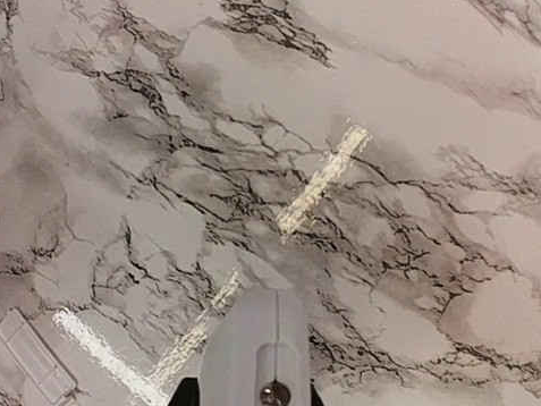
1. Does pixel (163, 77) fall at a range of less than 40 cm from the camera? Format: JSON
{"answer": true}
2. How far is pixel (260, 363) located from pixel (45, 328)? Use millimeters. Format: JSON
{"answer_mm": 170}
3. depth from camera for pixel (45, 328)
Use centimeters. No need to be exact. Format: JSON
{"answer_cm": 18}
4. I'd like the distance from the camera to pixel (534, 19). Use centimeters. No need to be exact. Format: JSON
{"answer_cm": 21}
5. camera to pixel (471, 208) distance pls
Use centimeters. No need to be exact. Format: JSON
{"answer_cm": 19}
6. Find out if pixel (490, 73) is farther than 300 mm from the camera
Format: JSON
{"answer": false}
